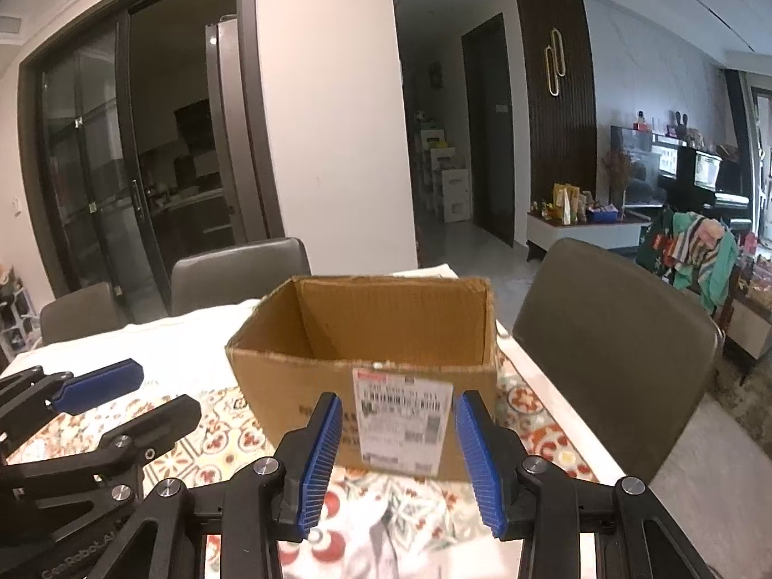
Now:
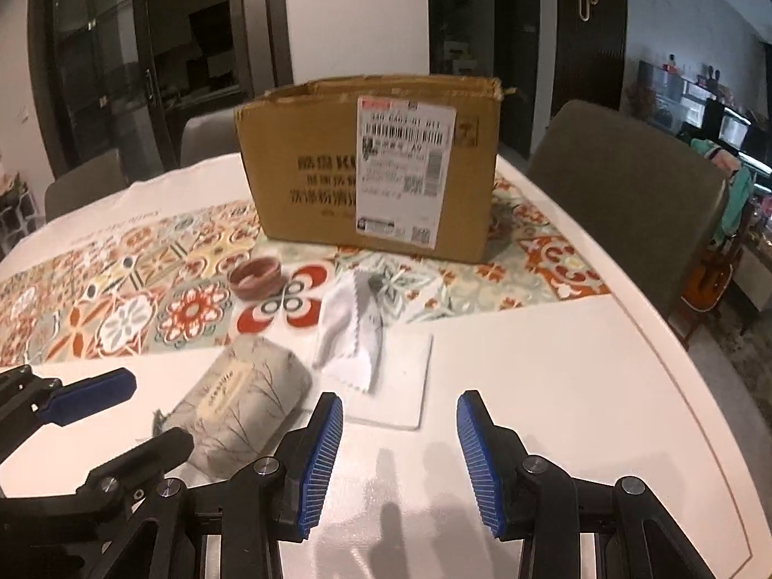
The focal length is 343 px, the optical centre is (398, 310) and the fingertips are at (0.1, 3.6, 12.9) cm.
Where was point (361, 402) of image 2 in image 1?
out of view
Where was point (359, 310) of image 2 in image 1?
[377, 556]
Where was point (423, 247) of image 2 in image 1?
[426, 474]
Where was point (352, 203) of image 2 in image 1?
[356, 444]
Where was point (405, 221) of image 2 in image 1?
[407, 458]
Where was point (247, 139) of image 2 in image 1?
[244, 382]
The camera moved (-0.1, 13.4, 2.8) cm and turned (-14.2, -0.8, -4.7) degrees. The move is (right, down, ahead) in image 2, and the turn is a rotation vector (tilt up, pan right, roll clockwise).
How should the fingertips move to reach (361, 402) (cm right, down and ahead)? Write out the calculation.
Match in image 1: out of view, so can't triangulate
Estimated depth ≈ 20.0 cm
Right of the camera = (x - centre x) * depth / focal length = (361 - 398) * 20.0 / 343 = -2.2 cm
Down from the camera = (y - centre y) * depth / focal length = (402 - 310) * 20.0 / 343 = 5.4 cm
From the fingertips = (right, down, depth) - fingertips = (-2.2, 5.4, 20.0) - (0.1, 3.6, 12.9) = (-2.3, 1.8, 7.1) cm
Between the fingers? no
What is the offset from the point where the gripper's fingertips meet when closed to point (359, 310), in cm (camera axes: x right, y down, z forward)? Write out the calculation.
Match in image 1: (377, 556)
Lens distortion: too large to triangulate
Estimated depth ≈ 23.0 cm
Right of the camera = (x - centre x) * depth / focal length = (359 - 398) * 23.0 / 343 = -2.6 cm
Down from the camera = (y - centre y) * depth / focal length = (310 - 310) * 23.0 / 343 = 0.0 cm
From the fingertips = (right, down, depth) - fingertips = (-2.6, 0.0, 23.0) - (0.1, 3.6, 12.9) = (-2.7, -3.6, 10.1) cm
Between the fingers? no
